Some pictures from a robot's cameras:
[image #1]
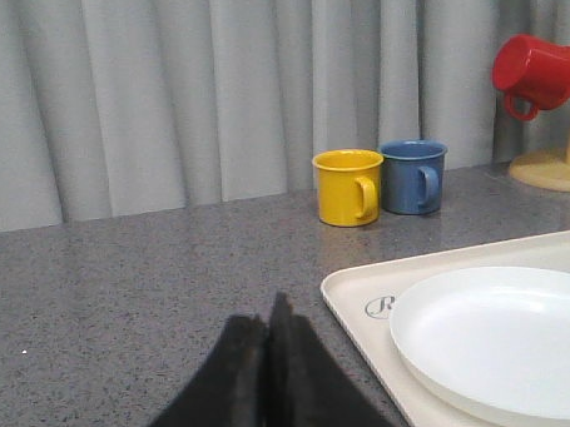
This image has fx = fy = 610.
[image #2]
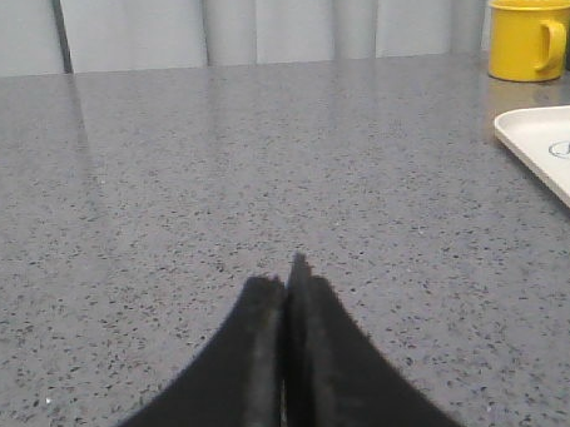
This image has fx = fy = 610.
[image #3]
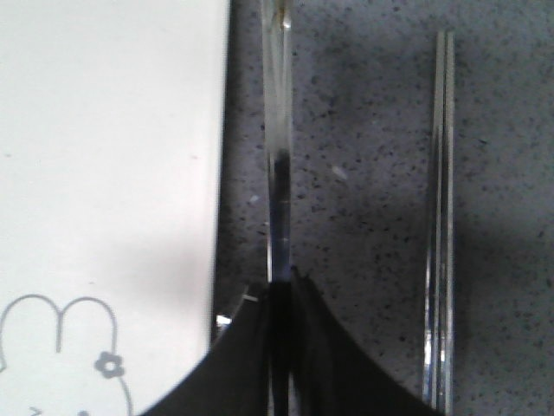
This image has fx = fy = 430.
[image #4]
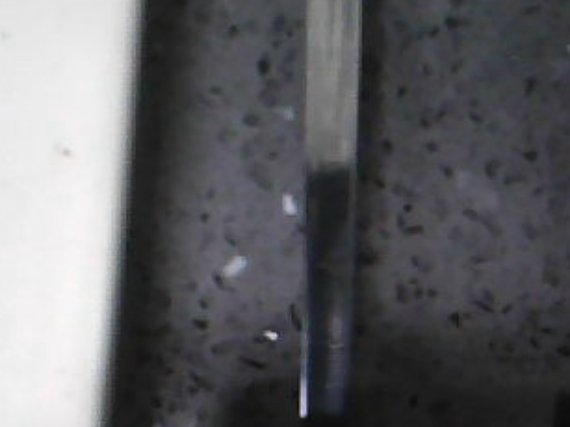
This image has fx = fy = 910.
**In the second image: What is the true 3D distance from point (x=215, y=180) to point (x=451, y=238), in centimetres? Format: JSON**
{"value_cm": 16.0}

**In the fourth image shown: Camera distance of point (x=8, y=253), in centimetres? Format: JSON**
{"value_cm": 13.7}

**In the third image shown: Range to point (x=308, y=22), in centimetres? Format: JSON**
{"value_cm": 17.9}

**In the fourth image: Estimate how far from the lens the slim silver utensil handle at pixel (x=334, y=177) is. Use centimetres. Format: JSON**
{"value_cm": 13.5}

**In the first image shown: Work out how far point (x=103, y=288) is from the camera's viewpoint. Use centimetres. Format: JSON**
{"value_cm": 56.4}

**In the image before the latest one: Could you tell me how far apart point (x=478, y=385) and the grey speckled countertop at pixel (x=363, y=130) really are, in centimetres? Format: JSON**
{"value_cm": 11.8}

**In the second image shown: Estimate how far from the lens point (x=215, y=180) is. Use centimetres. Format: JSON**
{"value_cm": 39.9}

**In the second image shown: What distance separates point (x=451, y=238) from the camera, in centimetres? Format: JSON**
{"value_cm": 31.2}

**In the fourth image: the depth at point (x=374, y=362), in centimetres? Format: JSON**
{"value_cm": 13.4}

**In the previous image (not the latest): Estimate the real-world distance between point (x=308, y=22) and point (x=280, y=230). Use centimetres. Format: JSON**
{"value_cm": 10.0}

